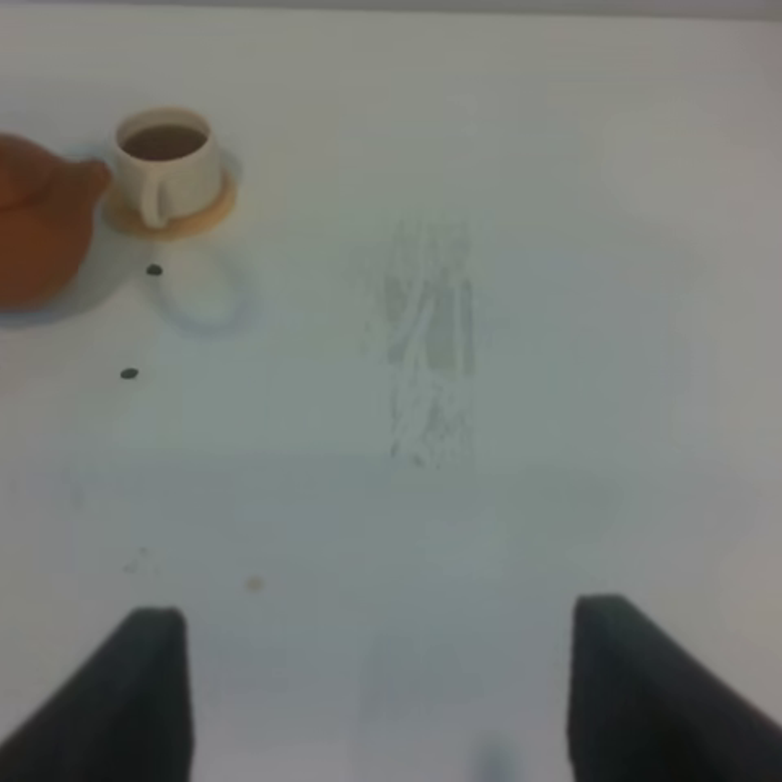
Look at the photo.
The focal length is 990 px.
Operator: To grasp the white teacup, what opening width is needed?
Robot: About 54 mm across.
Operator: I'd like the distance from the camera to the white teacup.
Robot: About 543 mm.
